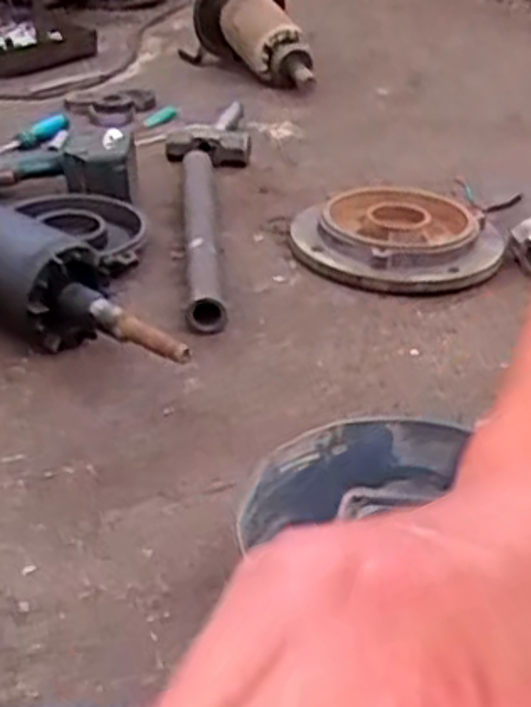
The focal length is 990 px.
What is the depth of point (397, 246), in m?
1.13
